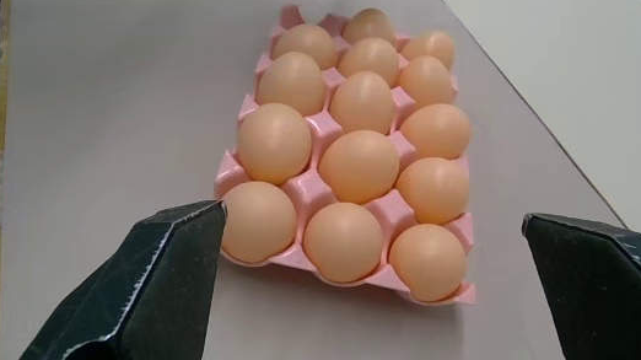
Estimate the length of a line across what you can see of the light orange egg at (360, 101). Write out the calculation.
Physical size ≈ 3.6 cm
Endpoints: (332, 101), (393, 103)
Size in the image = √((393 - 332)² + (103 - 101)²) = 61 px
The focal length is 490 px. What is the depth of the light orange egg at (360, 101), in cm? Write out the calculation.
Distance from the camera = focal length × physical size / size in the image = 490 × 3.6 / 61 = 28.9 cm
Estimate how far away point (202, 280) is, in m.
0.087
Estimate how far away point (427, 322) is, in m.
0.240
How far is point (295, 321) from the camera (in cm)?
22.5
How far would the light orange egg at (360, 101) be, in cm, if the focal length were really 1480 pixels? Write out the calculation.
Distance from the camera = focal length × physical size / size in the image = 1480 × 3.6 / 61 = 87.3 cm
